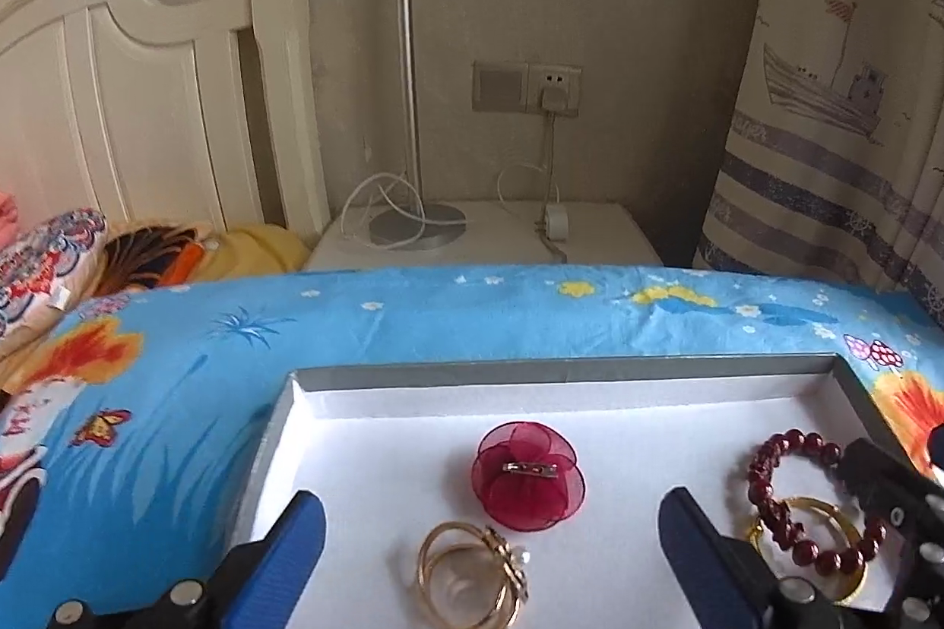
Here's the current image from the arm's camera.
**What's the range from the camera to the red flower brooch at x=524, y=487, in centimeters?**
Depth: 17.0 centimeters.

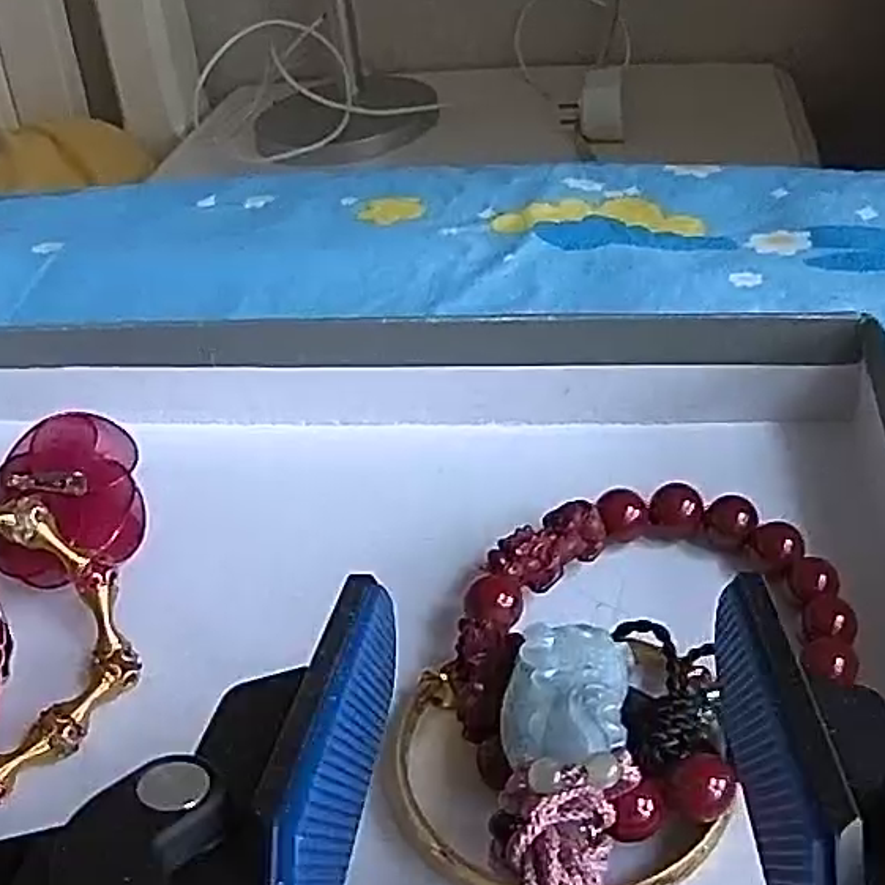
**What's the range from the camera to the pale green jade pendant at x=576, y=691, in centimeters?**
Depth: 15.1 centimeters.

